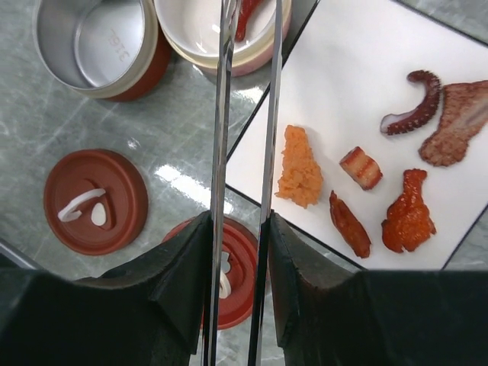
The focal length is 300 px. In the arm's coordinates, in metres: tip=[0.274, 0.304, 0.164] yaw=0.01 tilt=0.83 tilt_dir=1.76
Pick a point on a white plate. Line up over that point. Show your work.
White plate: at (358, 84)
Going straight down, the gripper lands at: (272, 193)
Offset right in the image ≈ 0.075 m
Offset up in the image ≈ 0.098 m
Image right, in the arm's axes = (cos(yaw), sin(yaw)) = (cos(0.01), sin(0.01)) = (1.000, 0.010)
Image up, in the arm's axes = (-sin(yaw), cos(yaw)) = (-0.010, 1.000)
Move = offset right × image right + offset up × image up = 0.075 × (1.000, 0.010) + 0.098 × (-0.010, 1.000) = (0.074, 0.099) m
Goal = tip + move = (0.274, 0.304) + (0.074, 0.099) = (0.348, 0.403) m
Distance to move = √(0.074² + 0.099²) = 0.124 m
Lined up already (within 0.02 m)? 0.124 ≥ 0.02, so no
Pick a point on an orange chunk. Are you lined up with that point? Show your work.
Orange chunk: at (299, 168)
Going straight down, the gripper lands at: (272, 193)
Offset right in the image ≈ 0.025 m
Offset up in the image ≈ 0.023 m
Image right, in the arm's axes = (cos(yaw), sin(yaw)) = (cos(0.01), sin(0.01)) = (1.000, 0.010)
Image up, in the arm's axes = (-sin(yaw), cos(yaw)) = (-0.010, 1.000)
Move = offset right × image right + offset up × image up = 0.025 × (1.000, 0.010) + 0.023 × (-0.010, 1.000) = (0.025, 0.023) m
Goal = tip + move = (0.274, 0.304) + (0.025, 0.023) = (0.299, 0.327) m
Distance to move = √(0.025² + 0.023²) = 0.034 m
Lined up (within 0.02 m)? 0.034 ≥ 0.02, so no
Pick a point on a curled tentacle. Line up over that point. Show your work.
Curled tentacle: at (429, 102)
Going straight down, the gripper lands at: (272, 193)
Offset right in the image ≈ 0.132 m
Offset up in the image ≈ 0.079 m
Image right, in the arm's axes = (cos(yaw), sin(yaw)) = (cos(0.01), sin(0.01)) = (1.000, 0.010)
Image up, in the arm's axes = (-sin(yaw), cos(yaw)) = (-0.010, 1.000)
Move = offset right × image right + offset up × image up = 0.132 × (1.000, 0.010) + 0.079 × (-0.010, 1.000) = (0.131, 0.080) m
Goal = tip + move = (0.274, 0.304) + (0.131, 0.080) = (0.405, 0.384) m
Distance to move = √(0.131² + 0.080²) = 0.153 m
Lined up already (within 0.02 m)? 0.153 ≥ 0.02, so no
